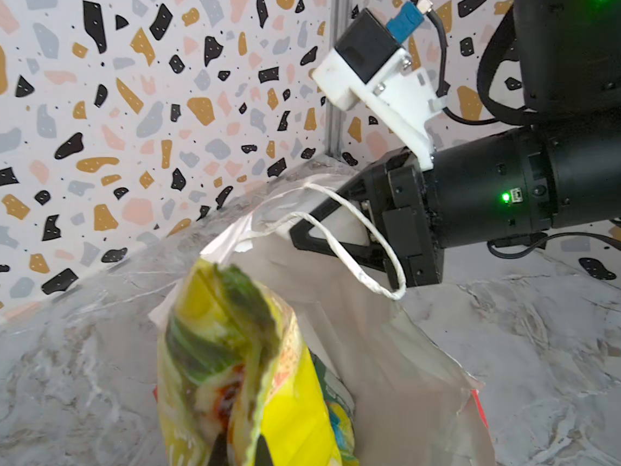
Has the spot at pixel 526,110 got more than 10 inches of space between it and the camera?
No.
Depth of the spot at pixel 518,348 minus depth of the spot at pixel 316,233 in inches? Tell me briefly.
9.3 inches more distance.
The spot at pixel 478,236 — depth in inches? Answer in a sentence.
Its depth is about 9.0 inches.
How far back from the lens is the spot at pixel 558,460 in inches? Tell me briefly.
Close to 16.6 inches.
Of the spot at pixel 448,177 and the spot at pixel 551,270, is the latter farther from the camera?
Yes.
